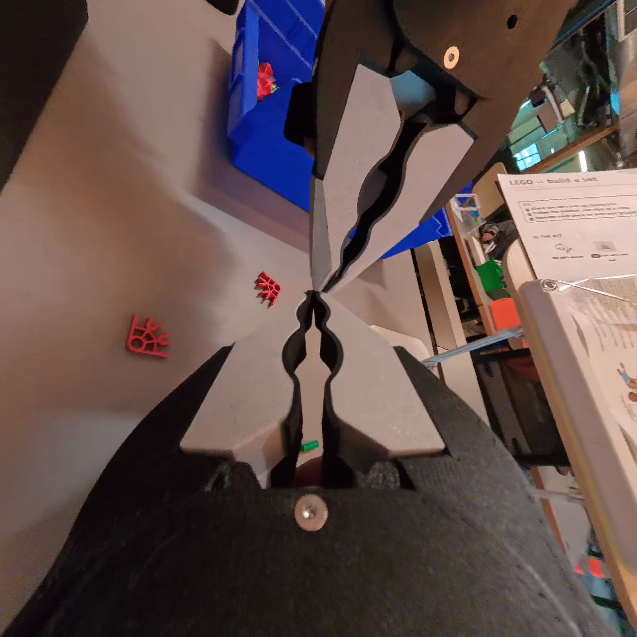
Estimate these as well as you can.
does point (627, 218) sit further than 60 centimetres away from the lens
No
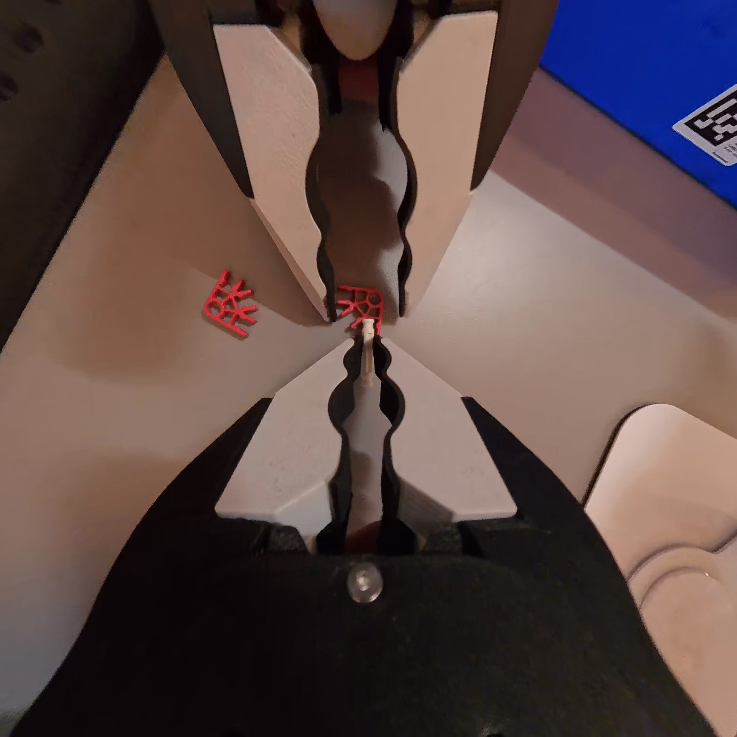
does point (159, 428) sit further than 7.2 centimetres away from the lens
Yes
